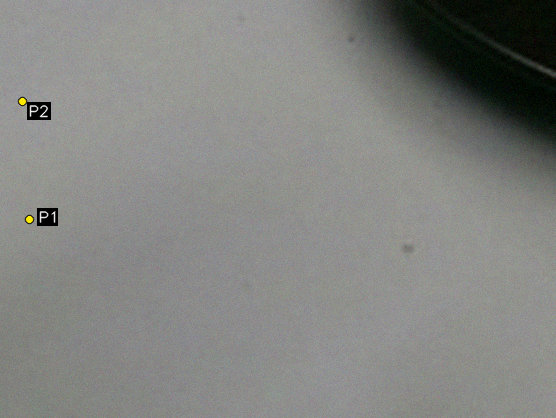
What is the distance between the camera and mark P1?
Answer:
0.164m.
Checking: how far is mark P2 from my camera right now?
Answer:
0.191m.
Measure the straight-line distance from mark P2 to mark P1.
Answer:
0.041m.
